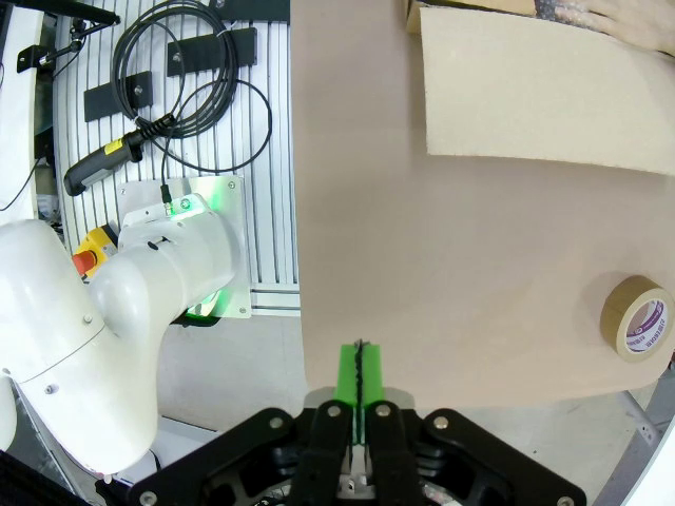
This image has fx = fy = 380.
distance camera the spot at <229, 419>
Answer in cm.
around 153.0 cm
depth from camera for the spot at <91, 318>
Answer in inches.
around 10.8 in
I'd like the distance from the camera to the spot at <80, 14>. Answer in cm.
around 34.0 cm
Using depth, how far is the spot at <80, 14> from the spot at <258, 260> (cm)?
around 47.7 cm
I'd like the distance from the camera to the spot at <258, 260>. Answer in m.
around 0.600 m
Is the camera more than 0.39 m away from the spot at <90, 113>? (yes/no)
yes
